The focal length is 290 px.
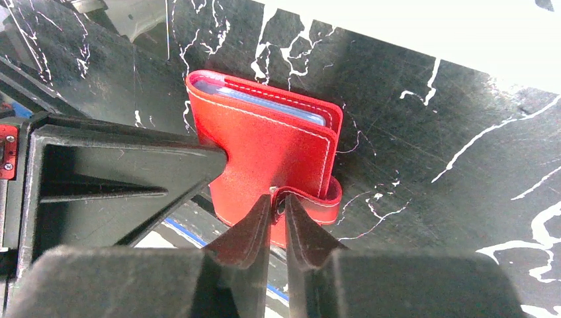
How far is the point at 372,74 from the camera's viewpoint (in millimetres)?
106

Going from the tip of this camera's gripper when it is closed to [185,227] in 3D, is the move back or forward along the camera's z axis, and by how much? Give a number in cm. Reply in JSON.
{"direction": "forward", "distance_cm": 14.8}

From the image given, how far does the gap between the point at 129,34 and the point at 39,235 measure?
10.2cm

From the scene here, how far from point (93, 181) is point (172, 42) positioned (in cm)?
7.4

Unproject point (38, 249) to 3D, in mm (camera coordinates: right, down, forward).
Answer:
(-96, 35, 112)

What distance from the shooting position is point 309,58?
11.3 cm

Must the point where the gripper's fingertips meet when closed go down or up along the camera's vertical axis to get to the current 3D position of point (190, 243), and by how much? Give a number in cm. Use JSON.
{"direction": "down", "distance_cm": 6.7}

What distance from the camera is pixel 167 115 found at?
0.179 meters

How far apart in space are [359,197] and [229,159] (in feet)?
0.237

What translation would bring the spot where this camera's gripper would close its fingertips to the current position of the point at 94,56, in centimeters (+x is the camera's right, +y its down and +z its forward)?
(-11.0, -8.3, 2.2)

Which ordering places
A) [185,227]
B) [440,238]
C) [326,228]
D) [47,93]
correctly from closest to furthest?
1. [326,228]
2. [440,238]
3. [47,93]
4. [185,227]

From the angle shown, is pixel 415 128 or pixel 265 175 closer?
pixel 415 128

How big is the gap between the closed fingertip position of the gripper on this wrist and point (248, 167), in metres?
0.022

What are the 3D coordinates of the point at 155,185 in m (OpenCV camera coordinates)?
(-0.060, 0.011, 0.136)

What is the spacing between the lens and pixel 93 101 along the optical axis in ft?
0.675

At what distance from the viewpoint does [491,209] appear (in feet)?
0.399

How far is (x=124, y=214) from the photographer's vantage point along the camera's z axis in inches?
5.16

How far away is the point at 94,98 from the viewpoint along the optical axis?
7.97 inches

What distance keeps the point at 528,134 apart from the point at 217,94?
0.122 meters

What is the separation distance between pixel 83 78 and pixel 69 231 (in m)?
0.120

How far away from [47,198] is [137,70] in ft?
0.285

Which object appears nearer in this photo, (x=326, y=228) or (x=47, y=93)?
(x=326, y=228)

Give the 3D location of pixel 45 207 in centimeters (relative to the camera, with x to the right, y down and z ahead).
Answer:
(-9.0, 1.7, 10.9)

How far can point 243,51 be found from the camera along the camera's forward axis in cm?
12.4

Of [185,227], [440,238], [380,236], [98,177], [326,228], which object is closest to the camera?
[326,228]

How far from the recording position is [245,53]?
12.4 centimetres
